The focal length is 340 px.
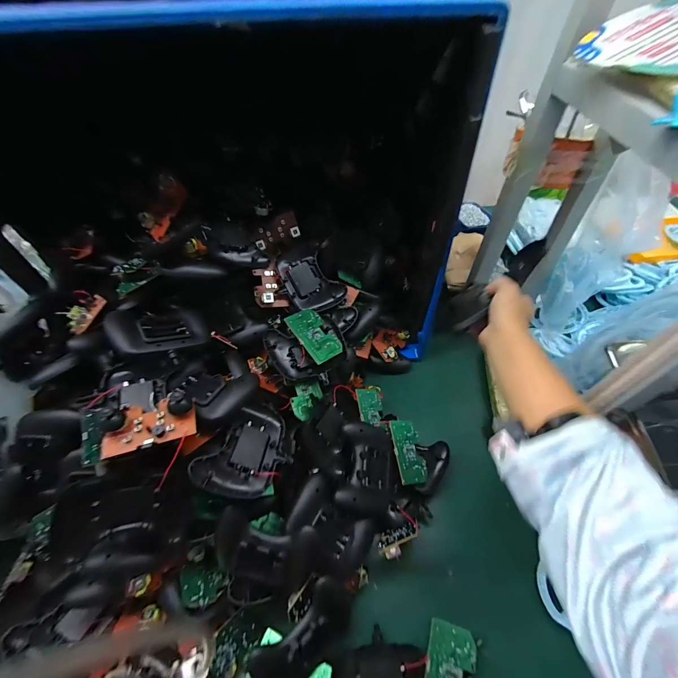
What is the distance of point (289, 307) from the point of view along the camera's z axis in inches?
22.58

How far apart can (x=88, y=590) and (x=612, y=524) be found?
0.533m

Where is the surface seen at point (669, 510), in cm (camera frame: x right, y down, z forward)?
(23.2, 12.0, 23.6)

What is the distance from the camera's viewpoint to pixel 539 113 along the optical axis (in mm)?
438

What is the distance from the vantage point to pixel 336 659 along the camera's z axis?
0.412m

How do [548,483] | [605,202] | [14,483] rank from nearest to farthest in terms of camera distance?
[548,483], [14,483], [605,202]

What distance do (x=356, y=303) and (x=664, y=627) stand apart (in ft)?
1.645

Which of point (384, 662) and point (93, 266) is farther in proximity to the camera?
point (93, 266)

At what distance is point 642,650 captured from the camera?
7.17 inches

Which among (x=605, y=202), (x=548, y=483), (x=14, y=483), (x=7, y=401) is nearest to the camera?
(x=548, y=483)

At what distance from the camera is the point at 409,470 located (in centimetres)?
50.1

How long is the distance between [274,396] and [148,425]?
176mm

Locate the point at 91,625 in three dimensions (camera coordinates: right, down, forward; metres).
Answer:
(-0.314, 0.363, 0.427)

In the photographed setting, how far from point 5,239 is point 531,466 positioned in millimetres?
708

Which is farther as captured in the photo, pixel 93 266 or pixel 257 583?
pixel 93 266

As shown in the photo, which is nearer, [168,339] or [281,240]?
[168,339]

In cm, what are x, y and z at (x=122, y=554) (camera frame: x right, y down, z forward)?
(-25.6, 25.5, 39.8)

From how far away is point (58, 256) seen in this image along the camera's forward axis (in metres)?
0.558

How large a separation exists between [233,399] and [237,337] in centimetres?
15.0

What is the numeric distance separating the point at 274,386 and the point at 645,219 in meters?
0.672

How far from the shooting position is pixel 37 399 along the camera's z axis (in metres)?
0.443

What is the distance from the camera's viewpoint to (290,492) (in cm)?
43.3

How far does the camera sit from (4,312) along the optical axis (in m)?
0.529
